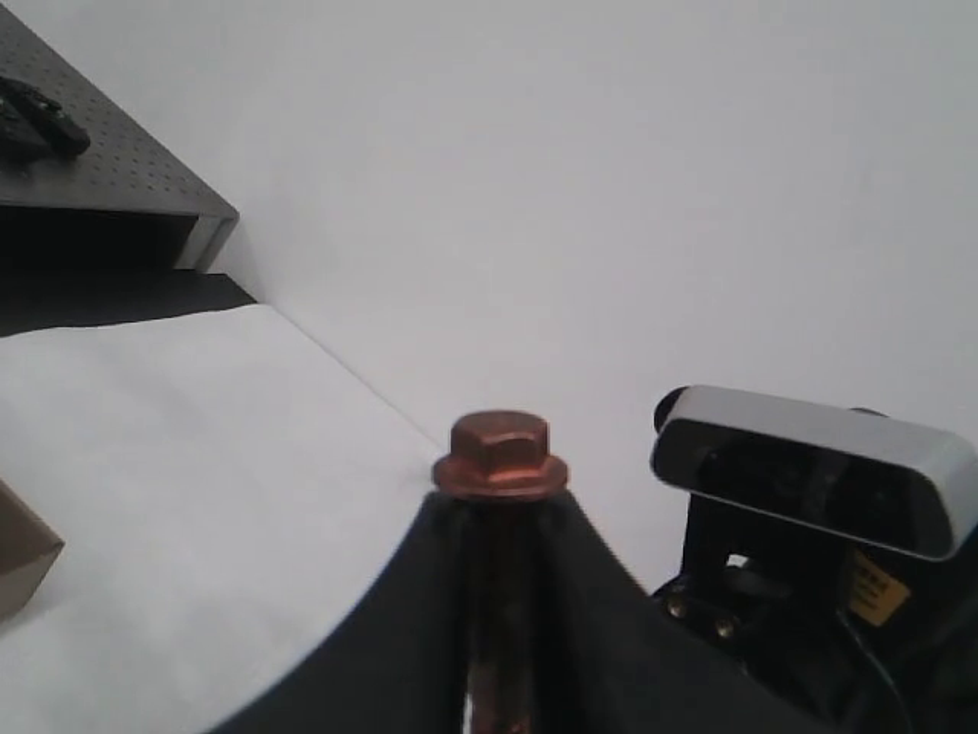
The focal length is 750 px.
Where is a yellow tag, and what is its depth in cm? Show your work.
Location: (874, 581)
Endpoints: (853, 614), (884, 572)
Apparent size = sqrt((884 - 853)^2 + (614 - 572)^2) = 52 px
Physical size ≈ 1.7 cm
Distance = focal length * physical size / apparent size = 750 * 1.7 / 52 = 24.5 cm
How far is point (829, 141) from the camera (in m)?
0.612
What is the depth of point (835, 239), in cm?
62.2
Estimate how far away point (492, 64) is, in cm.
70.3
